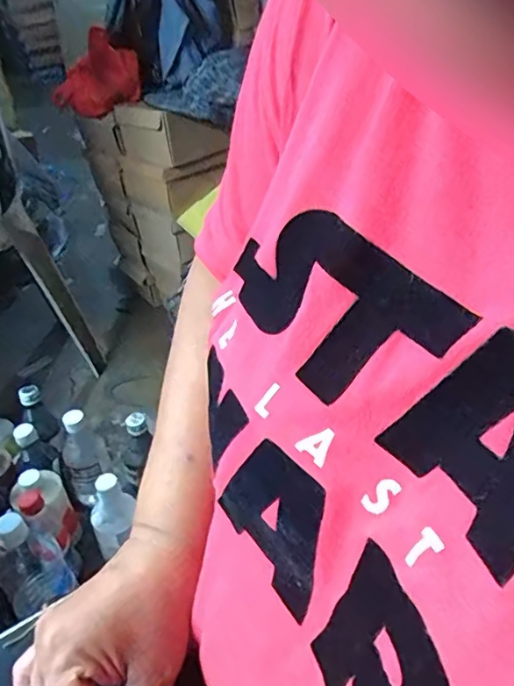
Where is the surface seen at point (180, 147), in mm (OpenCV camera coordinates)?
(-152, -386, 1055)

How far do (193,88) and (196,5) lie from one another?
247mm

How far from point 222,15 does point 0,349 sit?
0.924 m

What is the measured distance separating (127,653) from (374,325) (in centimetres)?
20.0

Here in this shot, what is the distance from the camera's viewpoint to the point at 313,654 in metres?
0.176

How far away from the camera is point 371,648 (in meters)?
0.151

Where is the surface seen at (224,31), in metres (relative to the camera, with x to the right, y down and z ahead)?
(-0.073, -0.690, 1.178)

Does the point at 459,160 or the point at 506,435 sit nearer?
the point at 506,435

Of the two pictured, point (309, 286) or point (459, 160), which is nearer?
point (459, 160)

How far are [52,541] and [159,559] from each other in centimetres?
46.8

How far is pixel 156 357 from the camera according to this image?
124.8cm

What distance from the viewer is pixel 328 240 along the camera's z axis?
0.616 ft

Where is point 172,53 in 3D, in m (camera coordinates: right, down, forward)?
(-0.174, -0.593, 1.093)

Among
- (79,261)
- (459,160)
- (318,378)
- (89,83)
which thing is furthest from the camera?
(79,261)

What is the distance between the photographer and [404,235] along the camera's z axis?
0.562ft

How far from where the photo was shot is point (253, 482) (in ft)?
0.640

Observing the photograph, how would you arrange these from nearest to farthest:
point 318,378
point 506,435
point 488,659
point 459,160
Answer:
point 488,659 → point 506,435 → point 459,160 → point 318,378

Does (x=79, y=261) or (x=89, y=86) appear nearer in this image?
(x=89, y=86)

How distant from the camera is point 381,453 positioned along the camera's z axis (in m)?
0.166

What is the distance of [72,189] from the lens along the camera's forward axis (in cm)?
220.2

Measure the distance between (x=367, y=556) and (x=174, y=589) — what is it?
15.0 centimetres

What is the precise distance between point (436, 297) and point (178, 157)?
98.5 cm

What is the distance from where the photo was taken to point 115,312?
55.24 inches
